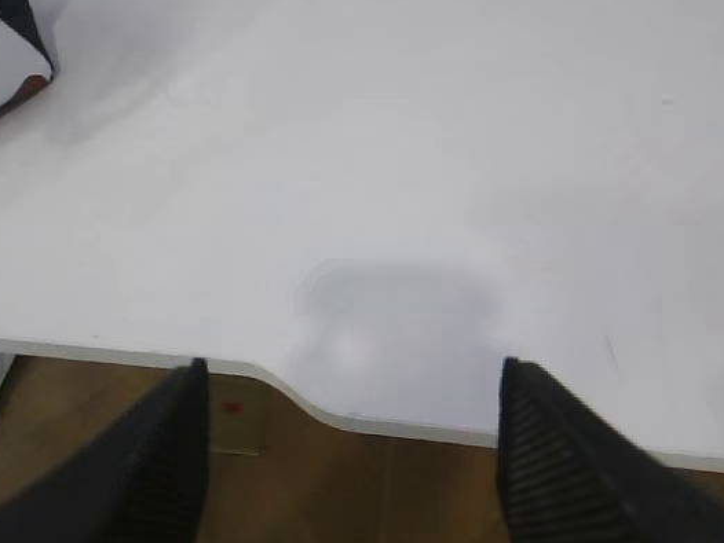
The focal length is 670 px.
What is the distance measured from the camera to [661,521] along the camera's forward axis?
0.073 metres

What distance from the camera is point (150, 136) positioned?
460 mm

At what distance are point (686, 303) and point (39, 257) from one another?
37.0 cm

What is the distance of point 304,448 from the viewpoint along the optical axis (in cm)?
118.8

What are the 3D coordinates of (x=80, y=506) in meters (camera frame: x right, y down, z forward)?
(-0.031, 0.026, 0.075)

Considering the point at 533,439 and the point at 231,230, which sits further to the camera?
the point at 231,230

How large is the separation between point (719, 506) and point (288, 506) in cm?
111.8

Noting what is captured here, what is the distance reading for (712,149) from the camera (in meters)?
0.434

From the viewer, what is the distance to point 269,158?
44.5 centimetres

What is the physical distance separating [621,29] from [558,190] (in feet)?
0.573

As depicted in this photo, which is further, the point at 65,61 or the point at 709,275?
the point at 65,61

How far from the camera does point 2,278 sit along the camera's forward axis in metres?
0.397

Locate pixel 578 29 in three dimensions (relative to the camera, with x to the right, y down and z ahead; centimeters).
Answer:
(16.3, -18.2, 51.1)

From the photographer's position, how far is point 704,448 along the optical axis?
12.72 inches

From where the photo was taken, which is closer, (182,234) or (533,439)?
(533,439)

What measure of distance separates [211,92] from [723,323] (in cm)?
35.9

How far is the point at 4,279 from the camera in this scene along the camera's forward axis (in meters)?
0.396

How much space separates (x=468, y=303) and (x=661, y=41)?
275 mm

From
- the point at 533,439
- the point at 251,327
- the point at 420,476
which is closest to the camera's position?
the point at 533,439

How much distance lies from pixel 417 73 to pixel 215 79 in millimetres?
147

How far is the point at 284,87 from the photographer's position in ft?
1.592

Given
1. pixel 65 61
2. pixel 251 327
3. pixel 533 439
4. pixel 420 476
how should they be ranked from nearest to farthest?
pixel 533 439 → pixel 251 327 → pixel 65 61 → pixel 420 476

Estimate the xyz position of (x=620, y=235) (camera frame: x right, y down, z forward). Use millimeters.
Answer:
(150, -21, 397)
